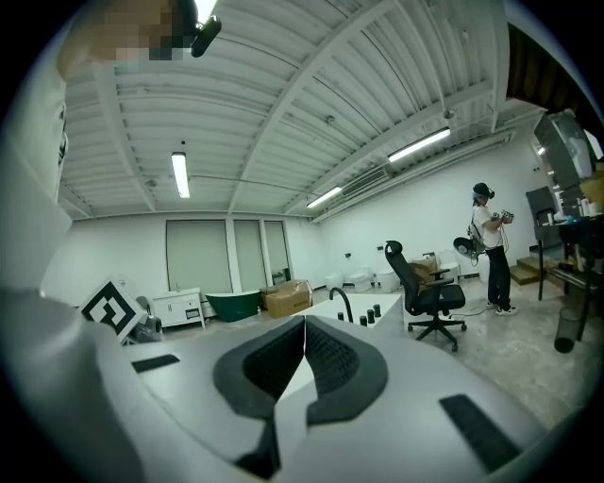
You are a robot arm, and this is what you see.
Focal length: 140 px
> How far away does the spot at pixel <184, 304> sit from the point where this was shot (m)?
The spot at pixel <184, 304> is at a depth of 2.25 meters.
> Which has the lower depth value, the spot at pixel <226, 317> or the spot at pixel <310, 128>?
In the comparison between the spot at pixel <226, 317> and the spot at pixel <310, 128>, the closer to the camera is the spot at pixel <310, 128>.
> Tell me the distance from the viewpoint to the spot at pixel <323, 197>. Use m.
Along the camera's viewing axis, the spot at pixel <323, 197> is 3.39 meters out.
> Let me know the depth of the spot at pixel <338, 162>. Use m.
From the viewpoint of this photo, the spot at pixel <338, 162> is 2.68 meters away.
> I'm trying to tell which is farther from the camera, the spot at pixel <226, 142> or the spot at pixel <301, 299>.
Measured from the camera, the farther of the spot at pixel <226, 142> and the spot at pixel <301, 299> is the spot at pixel <301, 299>.
